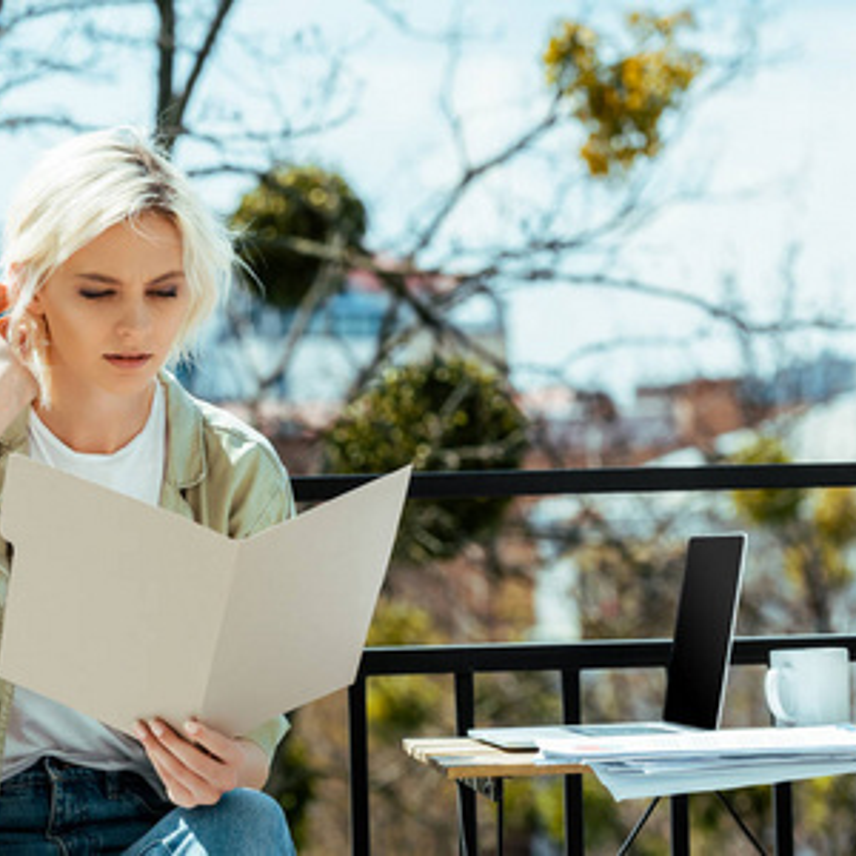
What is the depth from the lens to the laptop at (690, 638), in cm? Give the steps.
Edges: (499, 749), (745, 535)
Physical size parallel to the image plane ≈ 40.8 cm
Size in the image = √((745 − 499)² + (749 − 535)²) = 326 px
Focal length ≈ 2860 px
Depth = focal length × physical size ÷ size in the image = 2860 × 40.8 ÷ 326 = 357.9 cm
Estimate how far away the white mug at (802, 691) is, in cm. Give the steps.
Edges: (764, 686), (851, 686)
Physical size parallel to the image plane ≈ 10.7 cm
Size in the image = 851 − 764 = 87 px
Depth = focal length × physical size ÷ size in the image = 2860 × 10.7 ÷ 87 = 351.7 cm
